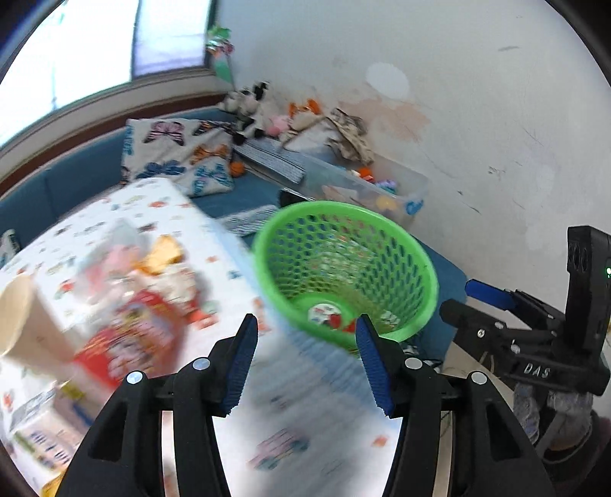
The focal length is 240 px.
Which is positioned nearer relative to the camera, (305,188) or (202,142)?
(305,188)

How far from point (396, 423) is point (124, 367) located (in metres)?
0.231

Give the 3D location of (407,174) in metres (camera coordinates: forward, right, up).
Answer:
(0.820, 0.404, 0.337)

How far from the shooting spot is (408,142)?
2.502 ft

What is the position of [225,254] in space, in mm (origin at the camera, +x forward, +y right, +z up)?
(301, -105, 7)

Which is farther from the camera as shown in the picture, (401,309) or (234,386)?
(401,309)

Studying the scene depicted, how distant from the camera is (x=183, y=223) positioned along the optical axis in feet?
1.123

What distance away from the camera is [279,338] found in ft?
0.740

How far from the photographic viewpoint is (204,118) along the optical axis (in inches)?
41.30

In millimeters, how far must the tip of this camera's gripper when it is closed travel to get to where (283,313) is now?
118

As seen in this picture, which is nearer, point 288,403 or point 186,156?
point 288,403

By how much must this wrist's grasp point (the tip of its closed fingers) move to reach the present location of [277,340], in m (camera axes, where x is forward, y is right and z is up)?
(0.092, -0.026, -0.045)

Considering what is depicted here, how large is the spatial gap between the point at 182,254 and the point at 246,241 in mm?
493

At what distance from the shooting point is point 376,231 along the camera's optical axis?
413 mm

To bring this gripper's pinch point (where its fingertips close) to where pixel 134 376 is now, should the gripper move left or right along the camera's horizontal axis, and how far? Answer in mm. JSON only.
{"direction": "left", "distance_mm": 60}

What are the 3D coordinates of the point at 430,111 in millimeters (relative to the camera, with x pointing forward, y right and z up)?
(633, 455, 539)

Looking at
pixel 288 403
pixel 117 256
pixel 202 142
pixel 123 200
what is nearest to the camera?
pixel 288 403

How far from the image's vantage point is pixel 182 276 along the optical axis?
0.212 metres

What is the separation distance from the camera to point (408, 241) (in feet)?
1.221

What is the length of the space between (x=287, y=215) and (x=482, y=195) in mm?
728

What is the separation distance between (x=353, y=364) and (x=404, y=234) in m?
0.254

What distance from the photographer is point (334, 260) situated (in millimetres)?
479

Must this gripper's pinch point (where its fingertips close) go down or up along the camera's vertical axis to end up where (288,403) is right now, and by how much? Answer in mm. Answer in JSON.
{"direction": "down", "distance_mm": 91}

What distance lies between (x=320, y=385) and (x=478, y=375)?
0.529 feet

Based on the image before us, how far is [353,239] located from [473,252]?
636 millimetres

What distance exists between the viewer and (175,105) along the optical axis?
108.8 centimetres

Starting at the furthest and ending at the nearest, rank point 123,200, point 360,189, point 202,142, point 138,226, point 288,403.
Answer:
point 202,142, point 360,189, point 123,200, point 138,226, point 288,403
